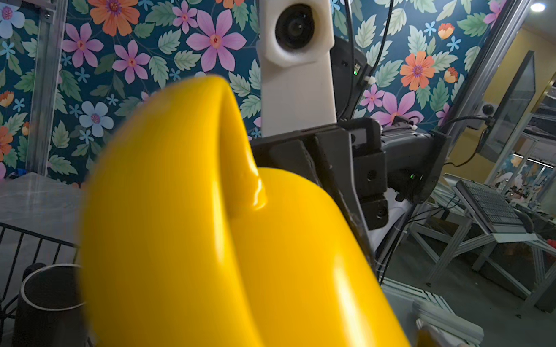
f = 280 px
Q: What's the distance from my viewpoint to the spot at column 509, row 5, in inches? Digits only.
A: 26
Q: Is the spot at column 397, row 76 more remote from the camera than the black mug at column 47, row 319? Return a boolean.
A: true
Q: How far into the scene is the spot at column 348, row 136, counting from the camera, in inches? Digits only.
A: 6
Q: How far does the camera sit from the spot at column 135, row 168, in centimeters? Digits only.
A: 5
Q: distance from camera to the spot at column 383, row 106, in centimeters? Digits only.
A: 75
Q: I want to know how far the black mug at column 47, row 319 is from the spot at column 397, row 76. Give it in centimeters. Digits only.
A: 79
